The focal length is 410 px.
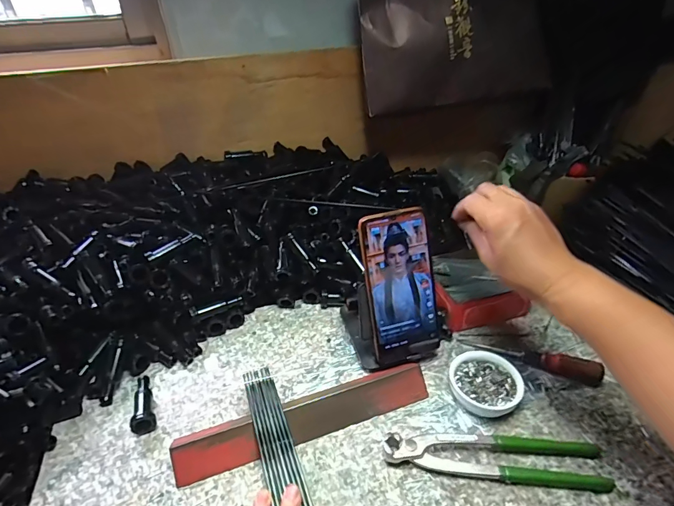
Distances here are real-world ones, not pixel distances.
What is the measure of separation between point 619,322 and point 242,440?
342 millimetres

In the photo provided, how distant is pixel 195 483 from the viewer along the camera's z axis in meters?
0.38

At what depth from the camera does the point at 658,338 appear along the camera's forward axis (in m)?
0.30

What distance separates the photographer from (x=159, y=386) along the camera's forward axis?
46.9cm

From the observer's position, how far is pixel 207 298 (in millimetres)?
521

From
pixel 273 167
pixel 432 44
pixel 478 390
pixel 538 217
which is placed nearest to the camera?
pixel 538 217

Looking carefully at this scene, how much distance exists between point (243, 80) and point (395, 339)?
46.3cm

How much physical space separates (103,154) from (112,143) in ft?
0.08

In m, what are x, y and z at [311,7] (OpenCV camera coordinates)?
(-0.044, -0.421, 0.706)

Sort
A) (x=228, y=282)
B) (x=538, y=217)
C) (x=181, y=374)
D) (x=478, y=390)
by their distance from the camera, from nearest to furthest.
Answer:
(x=538, y=217)
(x=478, y=390)
(x=181, y=374)
(x=228, y=282)

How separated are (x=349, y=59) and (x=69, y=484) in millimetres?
654

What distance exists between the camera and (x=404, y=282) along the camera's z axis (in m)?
0.45

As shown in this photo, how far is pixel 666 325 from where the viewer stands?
0.31 meters

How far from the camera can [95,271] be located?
48.8 centimetres

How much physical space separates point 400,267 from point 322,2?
1.698 ft

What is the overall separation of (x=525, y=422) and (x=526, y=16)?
1.849ft

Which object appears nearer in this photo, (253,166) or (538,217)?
(538,217)

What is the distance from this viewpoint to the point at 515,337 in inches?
20.24

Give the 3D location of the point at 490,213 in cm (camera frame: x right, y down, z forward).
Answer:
(14.5, -3.7, 38.9)

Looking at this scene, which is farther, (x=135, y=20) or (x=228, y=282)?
(x=135, y=20)

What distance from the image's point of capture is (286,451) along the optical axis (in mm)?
382

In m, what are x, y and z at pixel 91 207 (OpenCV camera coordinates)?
(-0.343, -0.063, 0.575)

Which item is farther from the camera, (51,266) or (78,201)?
(78,201)
